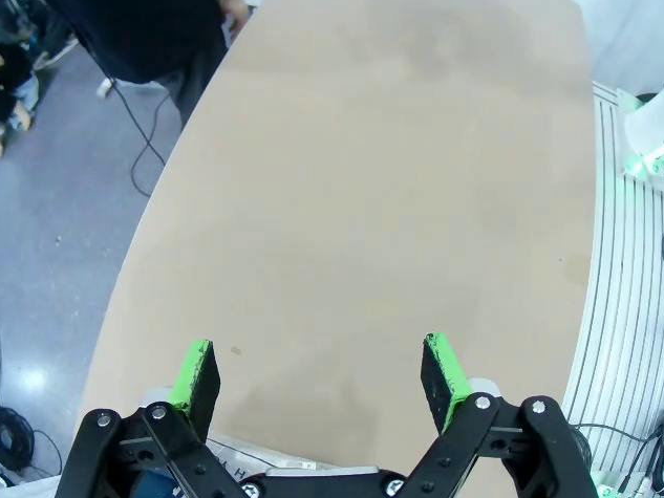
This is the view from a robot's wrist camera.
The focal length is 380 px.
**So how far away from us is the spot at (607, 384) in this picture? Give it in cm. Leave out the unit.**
51.7

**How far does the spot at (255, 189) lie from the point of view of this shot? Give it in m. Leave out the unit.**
0.471

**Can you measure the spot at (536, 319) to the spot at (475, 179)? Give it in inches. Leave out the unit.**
7.6

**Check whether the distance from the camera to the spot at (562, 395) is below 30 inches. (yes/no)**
yes

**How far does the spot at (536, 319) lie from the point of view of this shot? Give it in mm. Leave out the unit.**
414

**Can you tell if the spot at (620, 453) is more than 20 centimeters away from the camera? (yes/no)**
yes

